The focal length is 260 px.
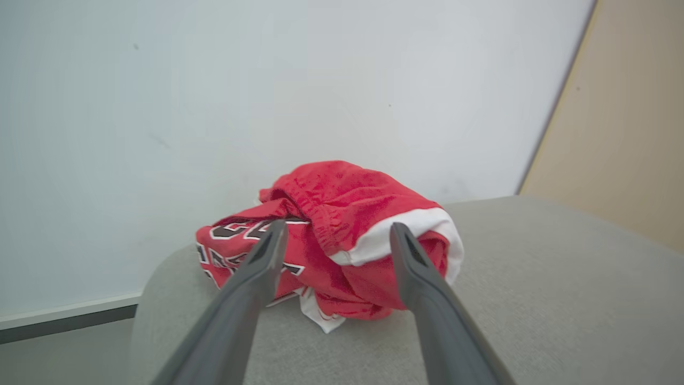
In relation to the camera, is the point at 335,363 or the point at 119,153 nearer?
the point at 335,363

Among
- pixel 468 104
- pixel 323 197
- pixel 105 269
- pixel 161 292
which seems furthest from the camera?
pixel 468 104

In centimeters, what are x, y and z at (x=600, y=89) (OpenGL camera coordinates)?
(88.3, 42.1, -83.2)

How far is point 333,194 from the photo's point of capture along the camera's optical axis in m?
0.264

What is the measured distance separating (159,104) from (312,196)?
41.6 cm

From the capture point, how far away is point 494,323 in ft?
0.882

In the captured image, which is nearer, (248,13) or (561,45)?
(248,13)

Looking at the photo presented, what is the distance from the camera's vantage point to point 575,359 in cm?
24.1

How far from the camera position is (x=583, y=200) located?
920mm

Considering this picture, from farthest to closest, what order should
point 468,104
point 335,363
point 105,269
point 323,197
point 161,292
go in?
1. point 468,104
2. point 105,269
3. point 161,292
4. point 323,197
5. point 335,363

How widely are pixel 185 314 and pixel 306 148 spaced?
46.4cm

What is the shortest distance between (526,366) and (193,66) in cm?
64.8

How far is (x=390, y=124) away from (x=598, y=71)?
783 millimetres

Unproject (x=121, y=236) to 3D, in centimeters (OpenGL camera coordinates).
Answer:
(-46.3, -4.8, -54.0)

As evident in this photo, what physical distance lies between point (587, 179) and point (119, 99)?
4.465 ft

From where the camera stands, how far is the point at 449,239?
16.8cm

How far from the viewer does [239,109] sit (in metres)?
0.537

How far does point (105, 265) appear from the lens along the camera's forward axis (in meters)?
0.551

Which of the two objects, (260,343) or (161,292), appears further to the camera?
(161,292)

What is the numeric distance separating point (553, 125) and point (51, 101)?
4.656ft

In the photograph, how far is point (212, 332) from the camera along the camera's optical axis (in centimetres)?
6.3

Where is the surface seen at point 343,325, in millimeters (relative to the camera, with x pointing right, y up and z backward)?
(3, -110, -254)

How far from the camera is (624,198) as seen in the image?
82.2cm
